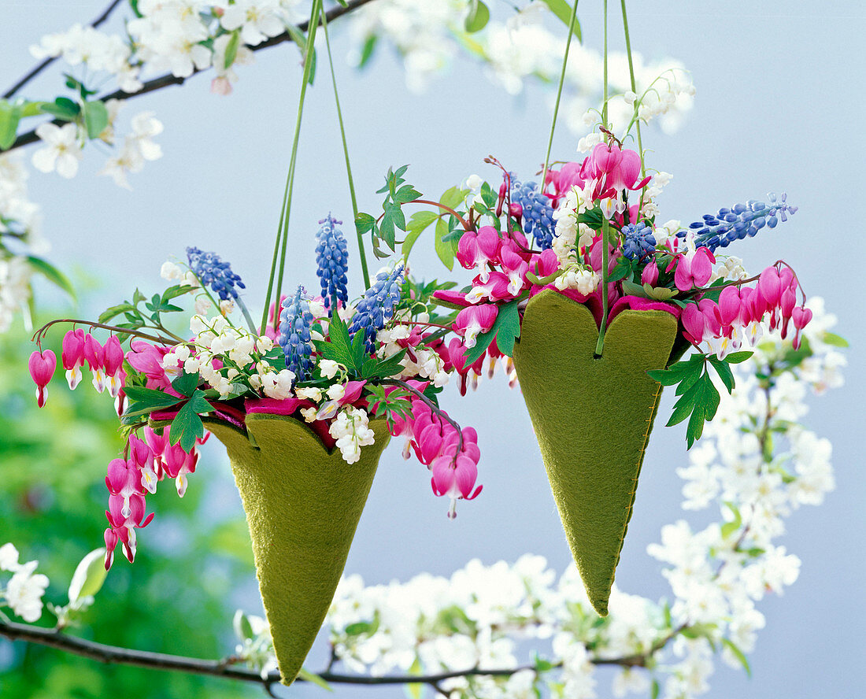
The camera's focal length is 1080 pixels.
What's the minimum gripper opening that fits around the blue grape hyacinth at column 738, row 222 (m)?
0.017 m

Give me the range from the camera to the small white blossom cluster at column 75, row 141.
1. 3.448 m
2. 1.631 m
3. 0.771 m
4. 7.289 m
3

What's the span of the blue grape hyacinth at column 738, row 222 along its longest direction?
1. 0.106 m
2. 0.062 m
2

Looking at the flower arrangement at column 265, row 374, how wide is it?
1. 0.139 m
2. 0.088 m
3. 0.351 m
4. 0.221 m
4

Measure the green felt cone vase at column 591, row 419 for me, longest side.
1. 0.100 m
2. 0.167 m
2

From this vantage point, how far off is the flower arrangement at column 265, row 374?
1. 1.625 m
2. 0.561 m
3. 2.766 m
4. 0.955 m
2

